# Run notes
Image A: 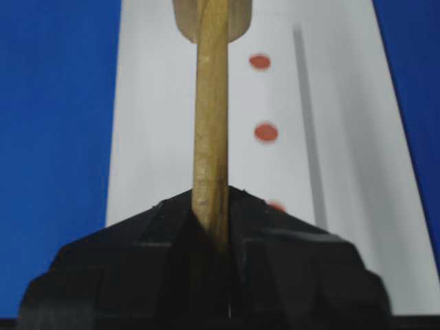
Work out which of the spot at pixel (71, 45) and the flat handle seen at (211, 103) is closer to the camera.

The flat handle seen at (211, 103)

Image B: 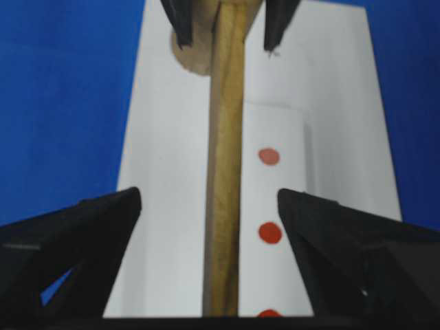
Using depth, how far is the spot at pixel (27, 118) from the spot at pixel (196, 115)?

5.2 inches

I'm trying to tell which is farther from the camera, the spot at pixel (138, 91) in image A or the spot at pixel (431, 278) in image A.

The spot at pixel (138, 91) in image A

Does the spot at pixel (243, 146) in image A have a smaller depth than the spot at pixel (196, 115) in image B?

Yes

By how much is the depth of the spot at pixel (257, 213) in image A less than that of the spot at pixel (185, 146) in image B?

9.6 inches

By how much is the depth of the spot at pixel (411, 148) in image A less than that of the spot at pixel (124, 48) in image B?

2.0 inches

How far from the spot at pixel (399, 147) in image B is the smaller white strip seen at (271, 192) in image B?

5.2 inches

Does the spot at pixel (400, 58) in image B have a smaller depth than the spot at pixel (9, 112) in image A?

No

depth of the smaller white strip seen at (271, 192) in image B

12.5 inches

